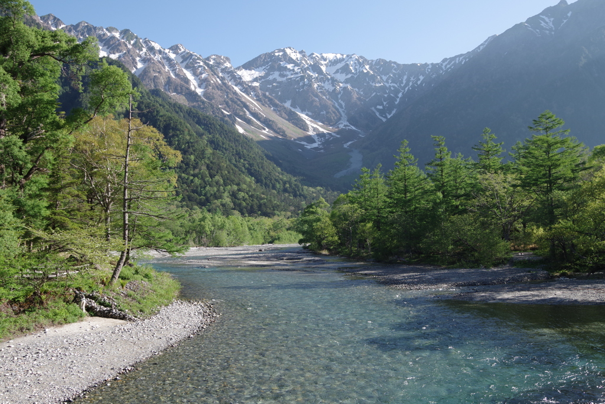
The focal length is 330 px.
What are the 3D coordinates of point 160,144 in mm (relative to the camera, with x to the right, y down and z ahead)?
(-12777, -5228, 29391)

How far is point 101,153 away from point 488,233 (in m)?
41.5

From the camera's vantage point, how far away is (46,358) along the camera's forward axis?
13.1 m

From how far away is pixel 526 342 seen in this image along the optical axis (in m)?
15.4

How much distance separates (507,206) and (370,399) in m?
43.4

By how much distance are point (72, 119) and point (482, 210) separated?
159ft

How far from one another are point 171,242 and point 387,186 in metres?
48.3

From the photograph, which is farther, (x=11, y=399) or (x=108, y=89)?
(x=108, y=89)

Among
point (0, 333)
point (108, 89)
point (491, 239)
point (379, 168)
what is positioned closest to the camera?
point (0, 333)

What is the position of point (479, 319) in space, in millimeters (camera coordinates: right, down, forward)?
(10575, 6991, 19453)

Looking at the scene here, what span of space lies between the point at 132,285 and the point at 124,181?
7.82 meters

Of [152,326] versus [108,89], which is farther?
[108,89]

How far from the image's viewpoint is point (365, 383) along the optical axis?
39.1ft

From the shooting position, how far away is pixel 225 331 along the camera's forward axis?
1823cm

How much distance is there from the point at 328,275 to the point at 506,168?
124 ft

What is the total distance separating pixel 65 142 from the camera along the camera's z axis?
20.9m

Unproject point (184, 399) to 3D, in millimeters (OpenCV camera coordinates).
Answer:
(-3926, 6541, 10789)

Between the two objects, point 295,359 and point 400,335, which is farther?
point 400,335

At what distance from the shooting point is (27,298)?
1650 centimetres

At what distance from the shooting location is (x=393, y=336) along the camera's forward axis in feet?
55.9

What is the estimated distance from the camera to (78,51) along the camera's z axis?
22109 mm

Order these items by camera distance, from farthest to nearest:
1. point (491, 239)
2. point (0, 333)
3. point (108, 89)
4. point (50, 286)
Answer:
point (491, 239), point (108, 89), point (50, 286), point (0, 333)

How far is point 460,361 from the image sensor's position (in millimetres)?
13641
